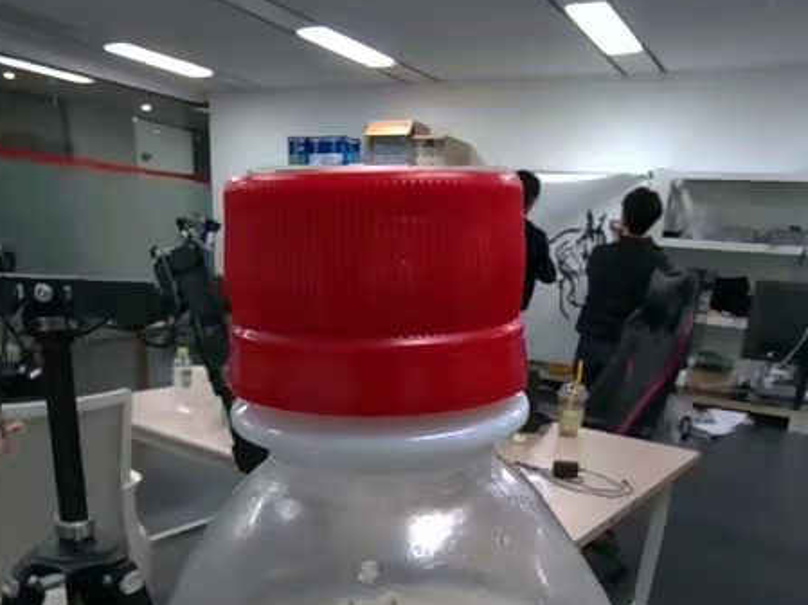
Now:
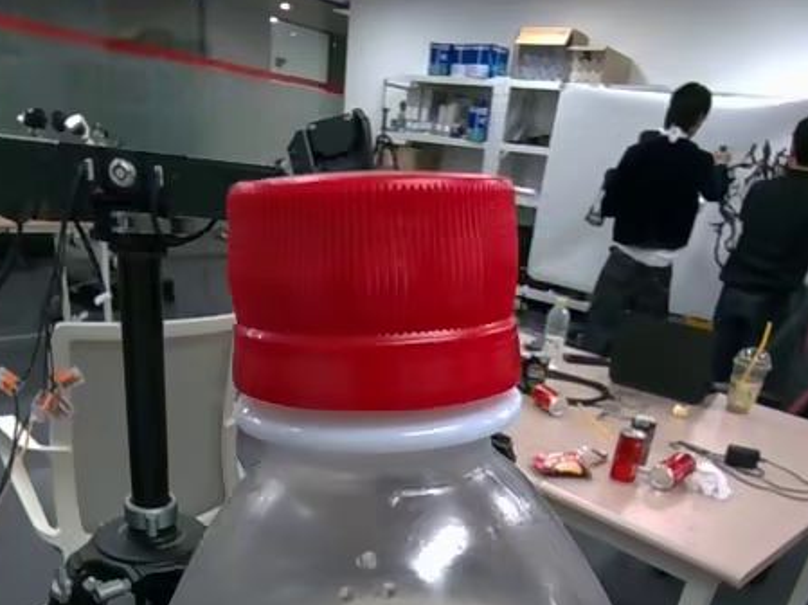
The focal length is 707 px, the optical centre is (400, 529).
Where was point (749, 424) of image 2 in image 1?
[576, 443]
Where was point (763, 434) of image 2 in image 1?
[587, 451]
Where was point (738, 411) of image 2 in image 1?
[568, 434]
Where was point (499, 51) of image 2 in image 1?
[351, 141]
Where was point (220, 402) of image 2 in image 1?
[116, 467]
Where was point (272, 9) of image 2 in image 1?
[134, 111]
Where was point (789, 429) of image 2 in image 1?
[607, 444]
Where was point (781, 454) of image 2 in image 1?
[599, 464]
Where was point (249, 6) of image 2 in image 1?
[111, 108]
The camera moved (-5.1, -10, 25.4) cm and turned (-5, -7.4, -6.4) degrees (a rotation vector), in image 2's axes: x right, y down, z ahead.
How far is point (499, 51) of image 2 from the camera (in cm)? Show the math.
In image 1: (351, 141)
Lens distortion: small
Without the rotation = (351, 141) rotated by (5, 7.4, 6.4) degrees = (492, 57)
Disparity in x = 492 − 499 = -7 px, too small to triangulate
Estimated depth ≈ 621.5 cm
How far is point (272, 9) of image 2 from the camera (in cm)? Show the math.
In image 1: (134, 111)
Lens distortion: small
Without the rotation = (134, 111) rotated by (5, 7.4, 6.4) degrees = (273, 17)
Disparity in y = 17 − 9 = 8 px, too small to triangulate
Estimated depth ≈ 669.6 cm
